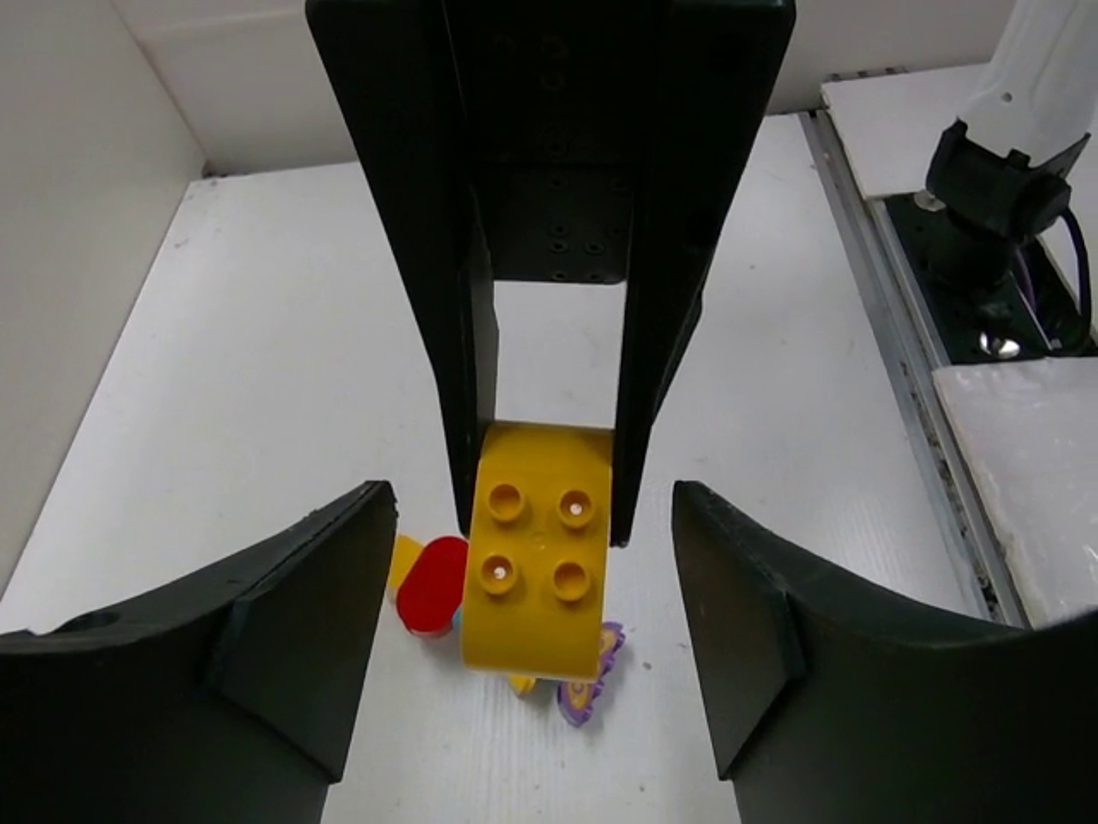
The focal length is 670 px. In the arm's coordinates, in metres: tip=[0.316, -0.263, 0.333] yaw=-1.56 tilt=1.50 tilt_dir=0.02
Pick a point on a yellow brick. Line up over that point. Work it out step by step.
Yellow brick: pixel (539, 533)
Spot straight below the gripper: (531, 506)
Offset right in the picture: about 0.002 m
Offset up in the picture: about -0.005 m
Picture right, in the arm's axes = (cos(yaw), sin(yaw)) = (cos(-1.56), sin(-1.56)) = (0.011, -1.000)
Picture up, in the arm's axes = (-sin(yaw), cos(yaw)) = (1.000, 0.011)
Move = offset right * picture right + offset up * picture up = 0.002 * (0.011, -1.000) + (-0.005) * (1.000, 0.011) = (-0.005, -0.002) m
New position = tip + move = (0.316, -0.263) + (-0.005, -0.002) = (0.311, -0.265) m
Distance to move = sqrt((-0.005)^2 + (-0.002)^2) = 0.005 m
Lined up to begin with (within 0.02 m)? 0.005 < 0.02, so yes
